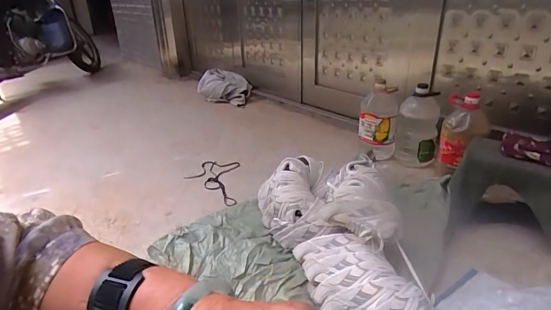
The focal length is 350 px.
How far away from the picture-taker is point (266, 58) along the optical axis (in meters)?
2.553

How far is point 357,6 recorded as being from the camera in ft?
6.699

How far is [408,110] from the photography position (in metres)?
1.463

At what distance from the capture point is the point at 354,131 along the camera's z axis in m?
1.792

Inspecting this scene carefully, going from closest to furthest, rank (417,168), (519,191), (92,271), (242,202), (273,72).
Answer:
(92,271) → (519,191) → (242,202) → (417,168) → (273,72)

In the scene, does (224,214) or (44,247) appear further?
(224,214)

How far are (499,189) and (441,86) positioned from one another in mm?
686

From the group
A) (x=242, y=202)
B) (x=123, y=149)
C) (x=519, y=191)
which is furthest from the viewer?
(x=123, y=149)

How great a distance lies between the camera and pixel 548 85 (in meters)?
1.270

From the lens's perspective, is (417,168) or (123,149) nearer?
(417,168)

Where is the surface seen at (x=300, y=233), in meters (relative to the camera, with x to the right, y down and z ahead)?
(0.075, 0.232, 1.047)

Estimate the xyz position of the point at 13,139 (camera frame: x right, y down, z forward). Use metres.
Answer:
(-1.661, -0.099, 2.239)

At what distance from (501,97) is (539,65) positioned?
165mm

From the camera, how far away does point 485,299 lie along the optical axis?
1.956 ft

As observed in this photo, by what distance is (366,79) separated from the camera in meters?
1.909

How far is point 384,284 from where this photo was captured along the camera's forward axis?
797 mm

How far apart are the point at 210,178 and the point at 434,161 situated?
94.0cm

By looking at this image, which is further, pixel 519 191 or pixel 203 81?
pixel 203 81

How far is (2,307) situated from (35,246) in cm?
4.7

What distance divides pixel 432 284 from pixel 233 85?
190.7 centimetres

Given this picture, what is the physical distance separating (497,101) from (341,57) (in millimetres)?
863

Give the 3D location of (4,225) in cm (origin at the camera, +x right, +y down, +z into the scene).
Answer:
(-20.7, 5.4, 27.0)

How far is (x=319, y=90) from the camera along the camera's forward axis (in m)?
2.118
